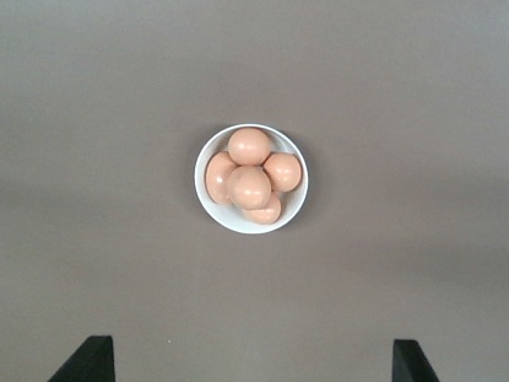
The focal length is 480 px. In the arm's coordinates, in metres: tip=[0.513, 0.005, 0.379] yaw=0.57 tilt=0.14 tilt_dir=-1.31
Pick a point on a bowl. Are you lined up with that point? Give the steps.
Bowl: pixel (227, 216)
Spot straight below the gripper: (288, 152)
Gap right in the picture ≈ -0.068 m
Gap up in the picture ≈ -0.071 m
Picture right, in the arm's axes = (cos(yaw), sin(yaw)) = (cos(0.57), sin(0.57)) = (0.842, 0.540)
Picture up, in the arm's axes = (-sin(yaw), cos(yaw)) = (-0.540, 0.842)
Move = gap right · picture right + gap up · picture up = -0.068 · (0.842, 0.540) + (-0.071) · (-0.540, 0.842) = (-0.019, -0.097) m
Goal = tip + move = (0.513, 0.005) + (-0.019, -0.097) = (0.494, -0.092) m
Distance to move = √((-0.019)² + (-0.097)²) = 0.099 m
Lined up (within 0.02 m)? 0.099 ≥ 0.02, so no
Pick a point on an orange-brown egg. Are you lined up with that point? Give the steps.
Orange-brown egg: pixel (221, 165)
Spot straight below the gripper: (288, 152)
Gap right in the picture ≈ -0.071 m
Gap up in the picture ≈ -0.012 m
Picture right, in the arm's axes = (cos(yaw), sin(yaw)) = (cos(0.57), sin(0.57)) = (0.842, 0.540)
Picture up, in the arm's axes = (-sin(yaw), cos(yaw)) = (-0.540, 0.842)
Move = gap right · picture right + gap up · picture up = -0.071 · (0.842, 0.540) + (-0.012) · (-0.540, 0.842) = (-0.053, -0.048) m
Goal = tip + move = (0.513, 0.005) + (-0.053, -0.048) = (0.460, -0.043) m
Distance to move = √((-0.053)² + (-0.048)²) = 0.072 m
Lined up (within 0.02 m)? 0.072 ≥ 0.02, so no
